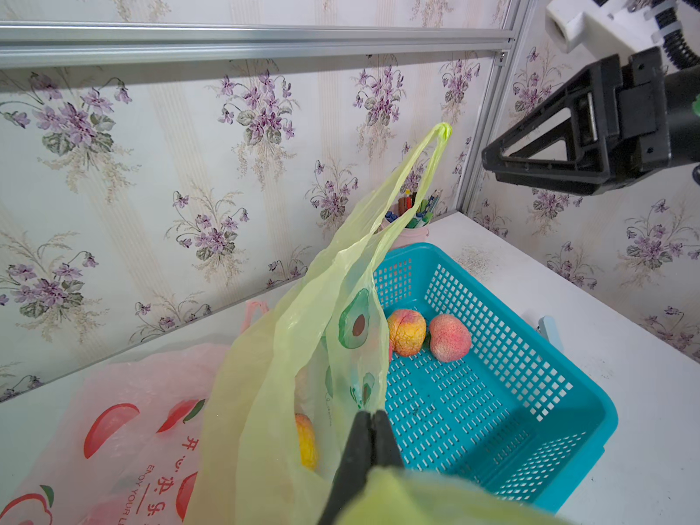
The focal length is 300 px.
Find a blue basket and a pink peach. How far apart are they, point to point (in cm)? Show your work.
Blue basket: at (504, 418), depth ≈ 42.1 cm
Pink peach: at (449, 332), depth ≈ 45.1 cm
Difference across the image ≈ 13.0 cm
Depth difference = 45.1 - 42.1 = 3.0 cm
Total distance = √(difference across the image² + depth difference²) = √(13.0² + 3.0²) = 13.3 cm
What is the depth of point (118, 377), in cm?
38.8
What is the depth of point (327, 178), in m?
0.575
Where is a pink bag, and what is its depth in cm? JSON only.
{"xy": [113, 473], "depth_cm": 34.1}
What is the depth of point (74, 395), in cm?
39.0
